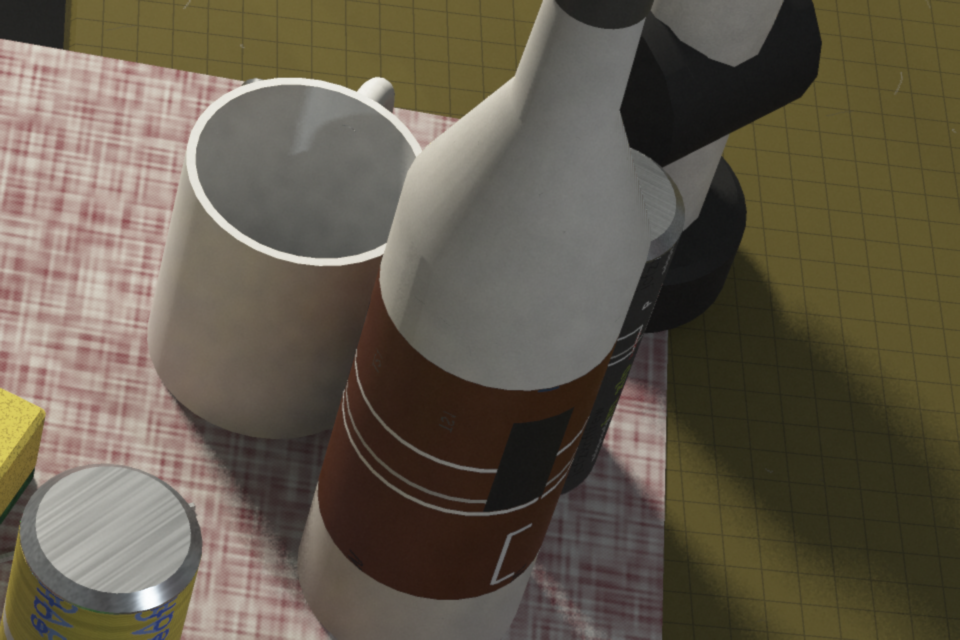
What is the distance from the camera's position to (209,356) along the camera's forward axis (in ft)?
4.269

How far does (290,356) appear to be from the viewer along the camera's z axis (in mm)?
1291

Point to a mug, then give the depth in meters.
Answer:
(255,301), 1.272 meters

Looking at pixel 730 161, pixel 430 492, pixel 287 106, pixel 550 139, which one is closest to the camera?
pixel 550 139

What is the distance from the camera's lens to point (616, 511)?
1.336 meters

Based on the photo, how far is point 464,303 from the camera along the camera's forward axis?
1.140 m

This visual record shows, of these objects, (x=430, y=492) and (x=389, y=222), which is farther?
(x=389, y=222)

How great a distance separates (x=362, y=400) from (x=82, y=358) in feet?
0.526

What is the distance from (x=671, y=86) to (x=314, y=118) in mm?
123

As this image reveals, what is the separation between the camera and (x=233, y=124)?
1.306 metres

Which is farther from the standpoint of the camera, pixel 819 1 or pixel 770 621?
pixel 819 1

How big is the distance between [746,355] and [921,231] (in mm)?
100

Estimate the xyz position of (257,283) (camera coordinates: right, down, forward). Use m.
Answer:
(-0.072, -0.012, 1.265)

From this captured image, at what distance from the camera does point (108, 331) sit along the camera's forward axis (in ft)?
4.397

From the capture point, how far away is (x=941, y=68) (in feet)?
4.949

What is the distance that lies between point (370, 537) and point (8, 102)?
25.7cm

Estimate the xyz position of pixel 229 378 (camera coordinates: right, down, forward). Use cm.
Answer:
(-8.4, 2.0, 130.4)

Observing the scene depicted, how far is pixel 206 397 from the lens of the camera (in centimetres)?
131.6
